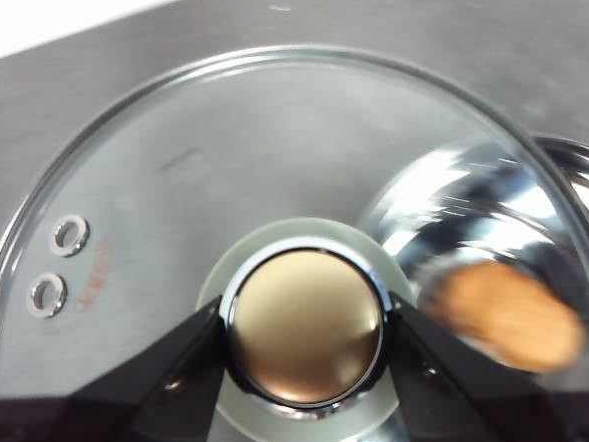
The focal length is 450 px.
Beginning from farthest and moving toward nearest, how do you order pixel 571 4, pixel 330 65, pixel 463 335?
pixel 571 4
pixel 463 335
pixel 330 65

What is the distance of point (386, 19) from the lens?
0.505 meters

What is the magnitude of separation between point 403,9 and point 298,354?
500mm

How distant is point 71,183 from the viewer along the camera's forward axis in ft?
0.628

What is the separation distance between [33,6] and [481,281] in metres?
0.479

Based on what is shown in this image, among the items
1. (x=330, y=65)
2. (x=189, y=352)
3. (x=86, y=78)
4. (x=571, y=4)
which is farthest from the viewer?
(x=571, y=4)

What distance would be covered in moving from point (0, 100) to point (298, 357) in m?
0.497

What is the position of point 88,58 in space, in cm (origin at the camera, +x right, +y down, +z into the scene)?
(-22.0, -17.3, 48.8)

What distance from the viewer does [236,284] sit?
0.114m

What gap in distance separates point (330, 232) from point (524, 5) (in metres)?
0.523

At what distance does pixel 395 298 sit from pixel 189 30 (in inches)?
18.40

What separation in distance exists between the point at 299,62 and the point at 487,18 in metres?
0.401

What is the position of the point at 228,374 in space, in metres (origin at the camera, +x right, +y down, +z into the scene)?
(-0.017, 0.040, 0.118)

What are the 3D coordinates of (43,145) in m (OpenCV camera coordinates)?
(-0.248, -0.074, 0.455)

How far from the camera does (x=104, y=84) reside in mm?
479

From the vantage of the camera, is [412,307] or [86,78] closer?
[412,307]

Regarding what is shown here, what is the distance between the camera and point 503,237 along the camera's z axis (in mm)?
314

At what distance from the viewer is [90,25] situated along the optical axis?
49.5cm

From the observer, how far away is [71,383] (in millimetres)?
397

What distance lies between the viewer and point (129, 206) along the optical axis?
438 mm

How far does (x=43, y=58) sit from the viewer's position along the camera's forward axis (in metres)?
0.488

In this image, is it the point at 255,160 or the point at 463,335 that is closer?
the point at 463,335

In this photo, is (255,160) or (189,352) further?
(255,160)
